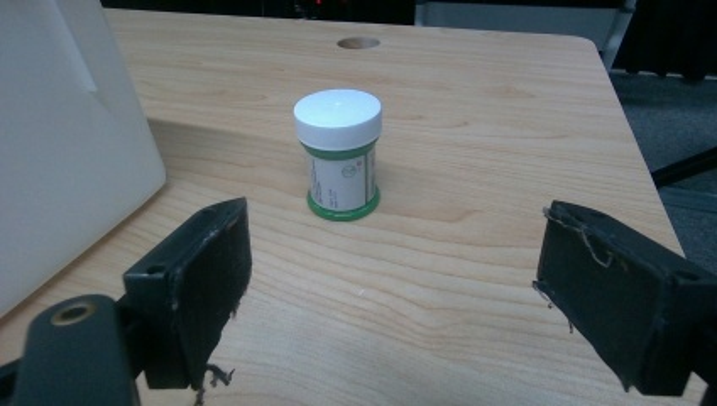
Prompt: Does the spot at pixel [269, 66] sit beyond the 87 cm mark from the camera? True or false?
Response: False.

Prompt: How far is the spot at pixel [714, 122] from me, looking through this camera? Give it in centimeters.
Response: 147.2 cm.

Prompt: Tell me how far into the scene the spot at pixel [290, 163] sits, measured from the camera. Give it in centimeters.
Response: 23.3 cm.

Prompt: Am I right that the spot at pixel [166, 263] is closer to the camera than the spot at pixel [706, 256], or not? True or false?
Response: True.

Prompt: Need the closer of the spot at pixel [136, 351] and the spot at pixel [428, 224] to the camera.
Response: The spot at pixel [136, 351].

